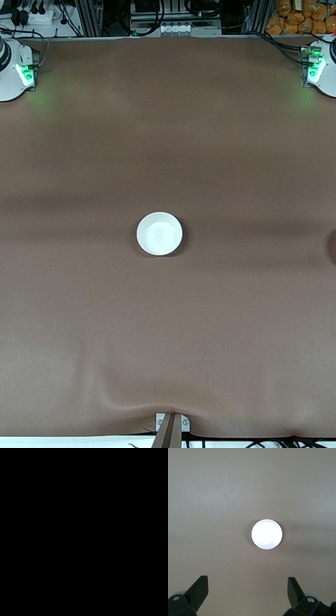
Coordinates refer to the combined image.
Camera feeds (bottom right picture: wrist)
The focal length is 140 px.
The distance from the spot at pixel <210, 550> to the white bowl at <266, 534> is twenty-six centimetres.
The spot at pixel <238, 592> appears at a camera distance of sixty-two centimetres.
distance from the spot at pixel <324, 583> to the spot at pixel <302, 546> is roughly twenty centimetres
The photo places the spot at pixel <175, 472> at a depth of fifty-six centimetres.
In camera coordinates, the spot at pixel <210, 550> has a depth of sixty centimetres.
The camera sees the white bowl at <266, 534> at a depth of fifty-seven centimetres.
